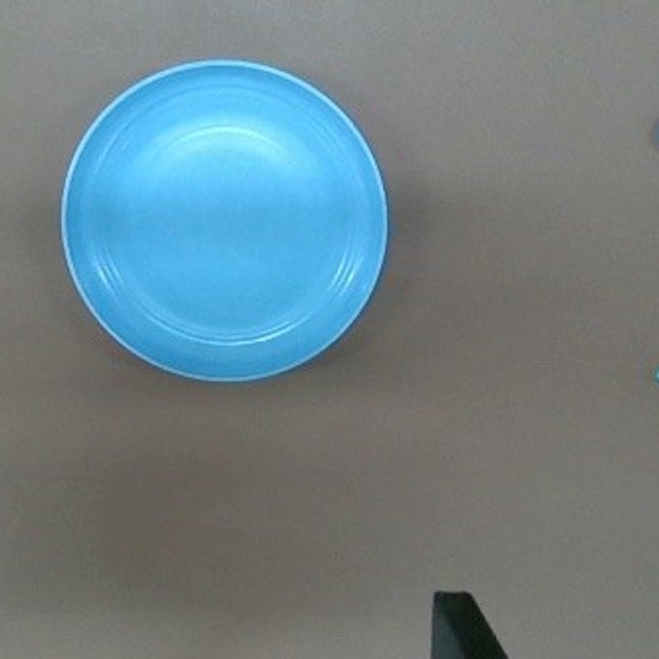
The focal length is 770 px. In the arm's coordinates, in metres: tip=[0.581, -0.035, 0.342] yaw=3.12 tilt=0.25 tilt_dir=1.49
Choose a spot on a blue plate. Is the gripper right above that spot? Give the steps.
Blue plate: at (225, 205)
Going straight down, the gripper lands at: (246, 236)
Error right in the image ≈ -0.012 m
Error up in the image ≈ 0.020 m
Image right, in the arm's axes = (cos(yaw), sin(yaw)) = (cos(3.12), sin(3.12)) = (-1.000, 0.022)
Image up, in the arm's axes = (-sin(yaw), cos(yaw)) = (-0.022, -1.000)
Move = error right × image right + error up × image up = -0.012 × (-1.000, 0.022) + 0.020 × (-0.022, -1.000) = (0.012, -0.020) m
Target = tip + move = (0.581, -0.035) + (0.012, -0.020) = (0.593, -0.055) m
Length of the move = √(0.012² + (-0.020)²) = 0.023 m
Lined up (within 0.02 m)? 0.023 ≥ 0.02, so no
